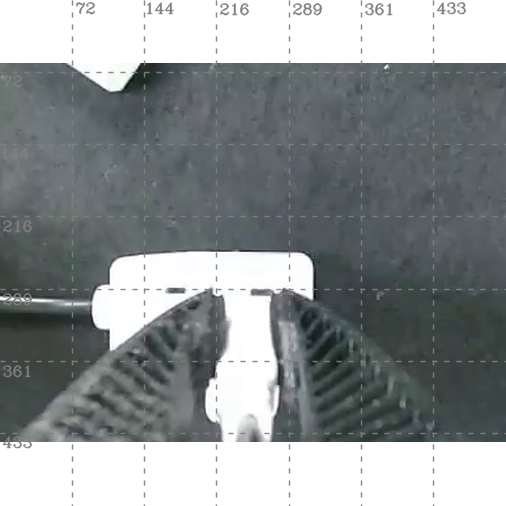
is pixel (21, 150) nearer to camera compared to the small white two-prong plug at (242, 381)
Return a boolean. false
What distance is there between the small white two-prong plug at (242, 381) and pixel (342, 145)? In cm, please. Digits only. 7.3
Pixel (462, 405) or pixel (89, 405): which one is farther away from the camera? pixel (462, 405)
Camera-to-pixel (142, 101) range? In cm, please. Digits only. 17.5
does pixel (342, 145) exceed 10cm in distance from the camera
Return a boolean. true
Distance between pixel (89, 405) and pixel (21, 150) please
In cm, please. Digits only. 10.6
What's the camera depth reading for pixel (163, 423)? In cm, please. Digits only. 9.5
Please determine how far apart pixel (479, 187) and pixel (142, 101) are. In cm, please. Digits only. 9.3
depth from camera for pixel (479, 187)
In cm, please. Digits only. 16.1
